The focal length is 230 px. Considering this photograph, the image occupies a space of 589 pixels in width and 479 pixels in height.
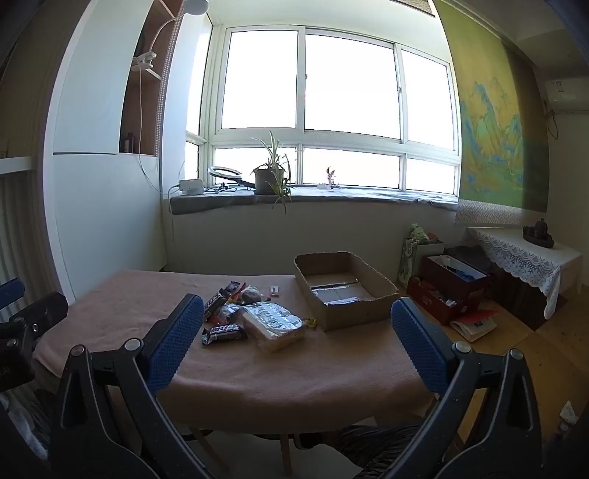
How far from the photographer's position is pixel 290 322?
36.5 centimetres

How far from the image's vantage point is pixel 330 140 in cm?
163.8

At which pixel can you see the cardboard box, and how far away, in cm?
(344, 291), 53.7 cm

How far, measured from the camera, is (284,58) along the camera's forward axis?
1.437 meters

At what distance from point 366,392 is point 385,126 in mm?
1909

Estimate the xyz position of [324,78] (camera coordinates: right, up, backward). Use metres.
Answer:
(0.232, 1.236, -1.512)

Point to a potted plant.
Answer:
(270, 179)

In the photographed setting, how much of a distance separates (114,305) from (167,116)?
85.4 cm

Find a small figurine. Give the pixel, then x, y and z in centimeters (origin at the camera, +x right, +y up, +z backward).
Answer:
[330, 177], at (25.3, 40.5, -162.8)

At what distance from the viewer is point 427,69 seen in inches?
58.98

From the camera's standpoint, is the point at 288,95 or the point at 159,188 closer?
the point at 159,188

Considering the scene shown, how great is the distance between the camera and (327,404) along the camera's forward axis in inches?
9.31

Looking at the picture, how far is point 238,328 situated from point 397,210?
3.041ft

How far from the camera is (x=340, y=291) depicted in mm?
541

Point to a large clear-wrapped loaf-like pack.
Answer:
[274,324]

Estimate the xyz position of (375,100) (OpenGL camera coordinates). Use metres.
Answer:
(0.663, 1.107, -1.588)

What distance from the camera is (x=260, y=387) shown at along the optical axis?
0.856 feet

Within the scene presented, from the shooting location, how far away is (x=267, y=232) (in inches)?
39.28

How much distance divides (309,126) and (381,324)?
157.2 cm

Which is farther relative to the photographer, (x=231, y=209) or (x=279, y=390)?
(x=231, y=209)

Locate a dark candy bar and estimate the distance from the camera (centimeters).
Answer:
[222, 334], 35.3 centimeters
